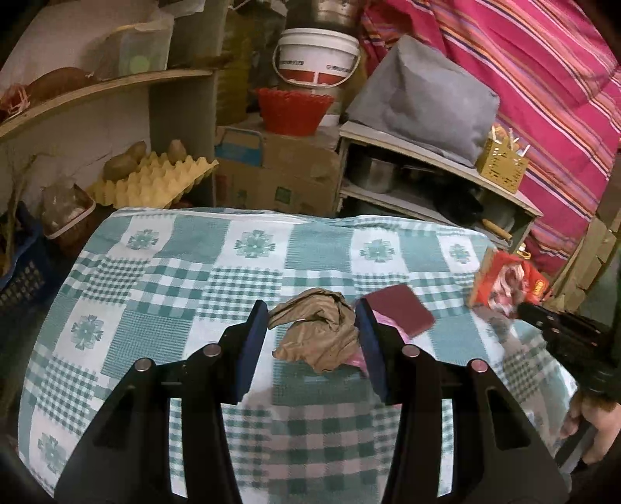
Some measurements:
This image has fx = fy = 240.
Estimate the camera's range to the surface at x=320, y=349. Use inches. I'd say 4.5 in.
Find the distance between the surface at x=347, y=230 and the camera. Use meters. Close to 0.324 m.
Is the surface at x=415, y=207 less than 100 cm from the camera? yes
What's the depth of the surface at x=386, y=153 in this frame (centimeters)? I'd estimate 76.1 cm.
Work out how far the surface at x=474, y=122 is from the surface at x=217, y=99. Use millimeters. The distance is about 783 mm.
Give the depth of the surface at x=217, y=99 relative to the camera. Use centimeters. I'd say 54.8 cm.
